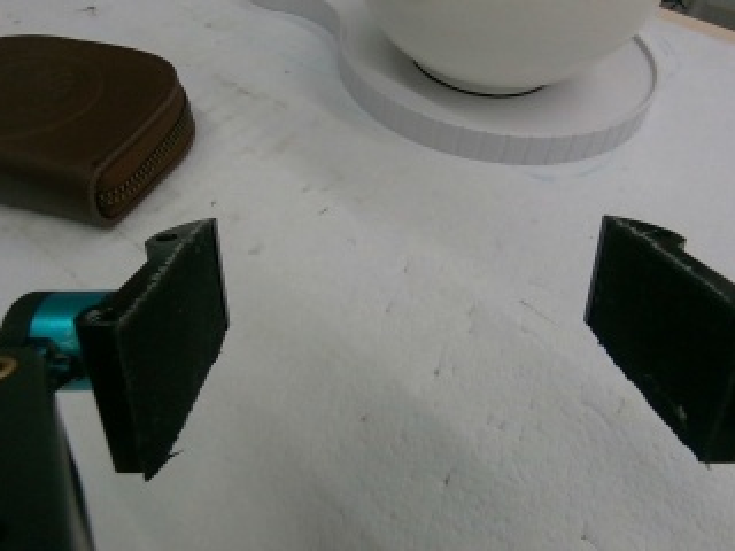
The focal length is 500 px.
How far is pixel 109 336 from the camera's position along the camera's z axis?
7.0 centimetres

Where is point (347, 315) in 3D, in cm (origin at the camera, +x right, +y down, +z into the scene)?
(-0.7, 1.4, 16.8)

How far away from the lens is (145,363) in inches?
3.03

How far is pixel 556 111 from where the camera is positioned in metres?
0.23

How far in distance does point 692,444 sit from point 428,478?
7.2 cm

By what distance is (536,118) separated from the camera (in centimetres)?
22.4

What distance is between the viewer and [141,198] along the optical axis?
19.2 centimetres

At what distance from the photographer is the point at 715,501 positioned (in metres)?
0.14

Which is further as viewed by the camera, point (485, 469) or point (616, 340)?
point (485, 469)

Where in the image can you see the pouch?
(35, 122)

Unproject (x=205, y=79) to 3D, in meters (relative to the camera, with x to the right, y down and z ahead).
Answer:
(-0.083, -0.100, 0.254)

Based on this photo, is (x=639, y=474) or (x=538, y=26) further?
(x=538, y=26)

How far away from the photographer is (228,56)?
26.9 cm

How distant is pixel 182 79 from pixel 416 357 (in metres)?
0.19

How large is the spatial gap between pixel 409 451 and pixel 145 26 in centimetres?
28.1

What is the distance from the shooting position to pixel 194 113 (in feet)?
0.77

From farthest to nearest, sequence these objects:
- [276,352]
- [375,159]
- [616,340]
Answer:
[375,159]
[276,352]
[616,340]
